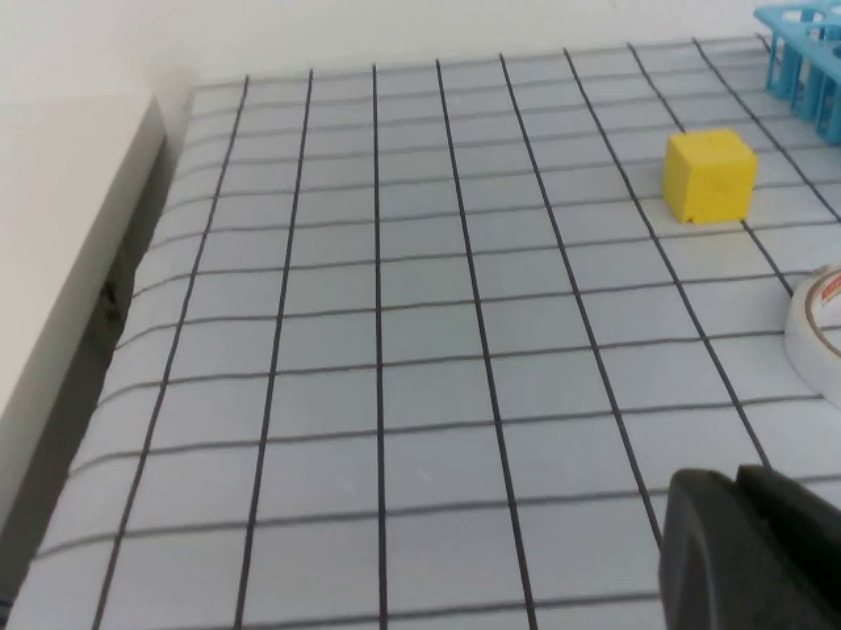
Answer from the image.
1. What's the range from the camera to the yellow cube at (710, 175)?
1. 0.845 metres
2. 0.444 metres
2. 0.444 metres
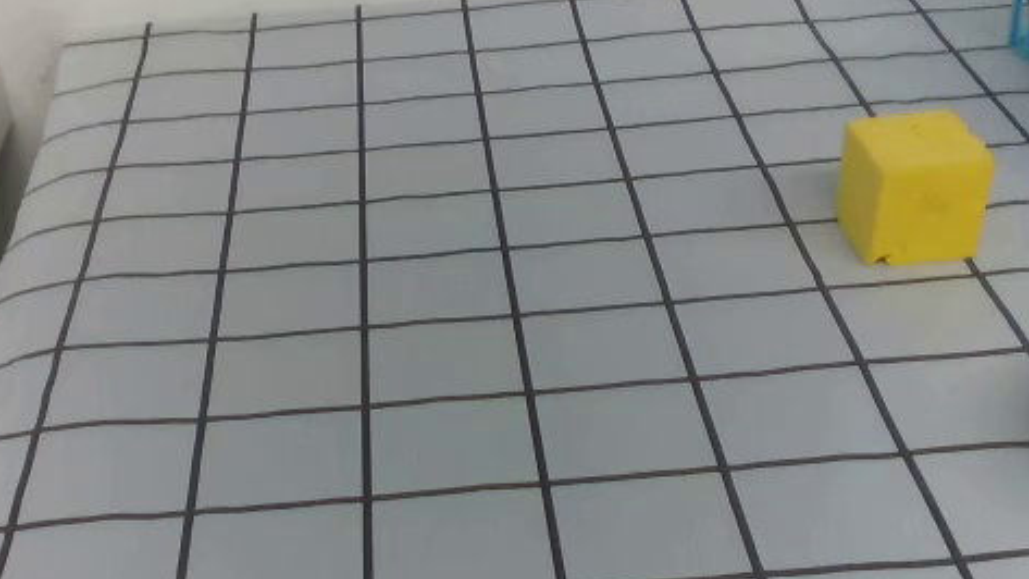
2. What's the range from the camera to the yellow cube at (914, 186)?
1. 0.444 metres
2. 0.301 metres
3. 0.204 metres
1. 0.444 metres
